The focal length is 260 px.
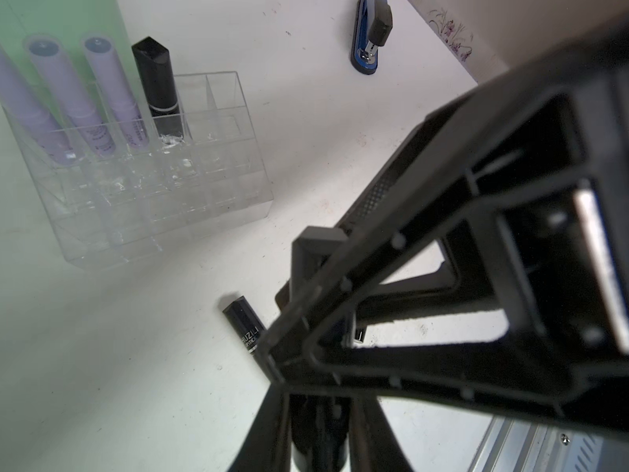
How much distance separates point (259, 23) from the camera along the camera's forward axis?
1.135ft

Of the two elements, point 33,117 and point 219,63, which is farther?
point 219,63

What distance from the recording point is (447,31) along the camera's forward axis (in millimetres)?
550

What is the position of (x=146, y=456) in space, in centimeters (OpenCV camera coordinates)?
(-11.3, 14.0, 18.4)

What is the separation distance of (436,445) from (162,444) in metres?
0.234

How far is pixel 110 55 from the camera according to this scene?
0.153 meters

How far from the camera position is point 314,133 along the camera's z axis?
0.316 meters

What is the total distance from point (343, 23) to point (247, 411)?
483mm

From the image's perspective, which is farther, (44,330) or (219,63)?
(219,63)

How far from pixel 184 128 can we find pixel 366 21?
1.120 ft

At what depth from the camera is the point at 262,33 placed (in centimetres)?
34.2

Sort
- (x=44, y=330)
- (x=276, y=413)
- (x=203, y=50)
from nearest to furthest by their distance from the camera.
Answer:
(x=276, y=413)
(x=44, y=330)
(x=203, y=50)

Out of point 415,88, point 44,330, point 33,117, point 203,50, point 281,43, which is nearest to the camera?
point 33,117

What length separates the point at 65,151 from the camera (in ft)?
0.616

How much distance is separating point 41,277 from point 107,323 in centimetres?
5.5

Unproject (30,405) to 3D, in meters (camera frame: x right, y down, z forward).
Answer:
(-0.181, 0.101, 0.175)

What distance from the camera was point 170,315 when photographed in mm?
214

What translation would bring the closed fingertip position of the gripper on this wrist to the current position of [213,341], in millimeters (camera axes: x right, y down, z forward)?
(-85, 30, 122)

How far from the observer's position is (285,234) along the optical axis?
265 millimetres

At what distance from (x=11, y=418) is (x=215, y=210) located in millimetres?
179

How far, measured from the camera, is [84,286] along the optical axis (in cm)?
20.3

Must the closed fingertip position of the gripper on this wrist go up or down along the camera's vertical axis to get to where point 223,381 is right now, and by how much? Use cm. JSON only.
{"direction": "down", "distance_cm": 5.8}

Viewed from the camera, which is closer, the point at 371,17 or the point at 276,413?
the point at 276,413

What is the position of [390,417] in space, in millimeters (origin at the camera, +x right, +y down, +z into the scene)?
(70, 156, 243)

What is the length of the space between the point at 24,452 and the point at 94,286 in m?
0.096

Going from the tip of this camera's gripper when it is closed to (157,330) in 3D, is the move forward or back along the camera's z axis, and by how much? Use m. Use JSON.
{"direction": "forward", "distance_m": 0.112}

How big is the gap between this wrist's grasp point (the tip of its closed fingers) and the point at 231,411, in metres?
0.150
